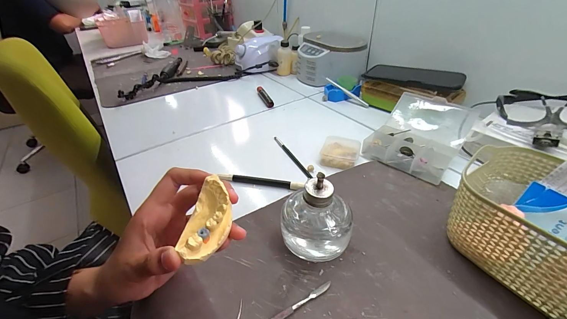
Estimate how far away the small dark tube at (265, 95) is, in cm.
60.6
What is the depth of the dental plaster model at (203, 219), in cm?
20.2
